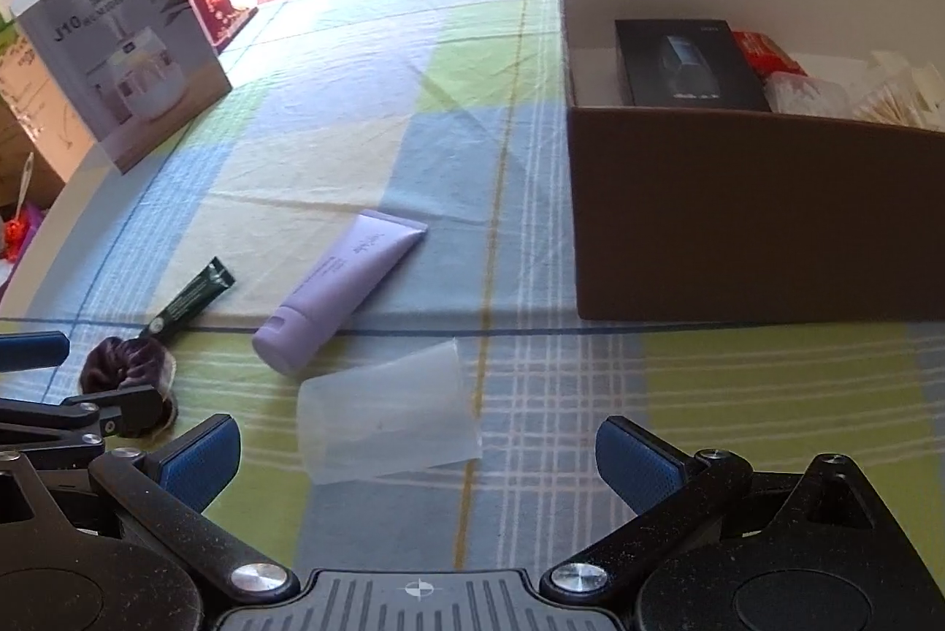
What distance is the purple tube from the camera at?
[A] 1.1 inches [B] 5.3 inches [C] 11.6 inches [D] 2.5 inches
C

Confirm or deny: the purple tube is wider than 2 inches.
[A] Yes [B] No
B

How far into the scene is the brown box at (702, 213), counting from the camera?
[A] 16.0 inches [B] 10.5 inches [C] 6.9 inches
C

